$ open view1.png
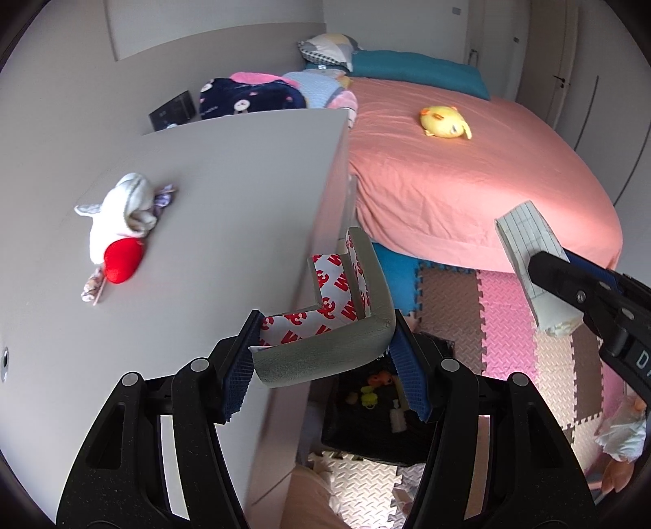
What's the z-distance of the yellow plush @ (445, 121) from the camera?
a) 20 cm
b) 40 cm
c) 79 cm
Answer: c
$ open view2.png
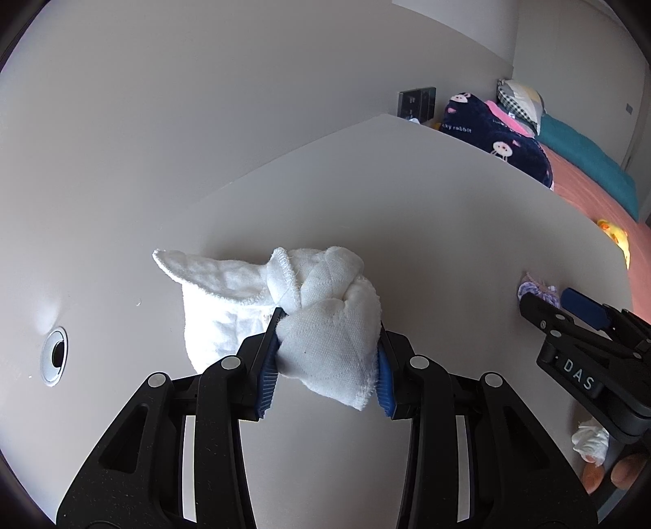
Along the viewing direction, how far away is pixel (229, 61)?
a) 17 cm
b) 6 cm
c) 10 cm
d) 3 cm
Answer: a
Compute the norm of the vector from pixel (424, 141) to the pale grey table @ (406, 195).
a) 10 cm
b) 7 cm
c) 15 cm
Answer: c
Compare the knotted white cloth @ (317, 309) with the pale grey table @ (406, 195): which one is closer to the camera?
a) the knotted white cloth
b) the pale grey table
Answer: a
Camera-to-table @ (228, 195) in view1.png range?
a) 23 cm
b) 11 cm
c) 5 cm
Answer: a
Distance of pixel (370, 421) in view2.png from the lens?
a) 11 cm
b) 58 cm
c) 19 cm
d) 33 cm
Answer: a
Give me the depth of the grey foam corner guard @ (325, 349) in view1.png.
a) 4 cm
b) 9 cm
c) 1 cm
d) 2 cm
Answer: b
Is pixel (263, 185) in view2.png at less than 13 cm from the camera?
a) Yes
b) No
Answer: b
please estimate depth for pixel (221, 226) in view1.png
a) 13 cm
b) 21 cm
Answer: b
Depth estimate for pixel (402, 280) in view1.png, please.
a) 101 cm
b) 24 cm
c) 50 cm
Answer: a
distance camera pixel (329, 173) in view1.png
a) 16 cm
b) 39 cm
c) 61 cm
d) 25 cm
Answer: d
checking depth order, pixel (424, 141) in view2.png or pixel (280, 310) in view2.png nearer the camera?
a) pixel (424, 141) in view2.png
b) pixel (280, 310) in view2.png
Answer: b
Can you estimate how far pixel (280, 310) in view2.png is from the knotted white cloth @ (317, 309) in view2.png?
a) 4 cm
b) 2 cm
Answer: b
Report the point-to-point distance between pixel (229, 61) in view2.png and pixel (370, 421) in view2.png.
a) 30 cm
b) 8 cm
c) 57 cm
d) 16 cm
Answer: a
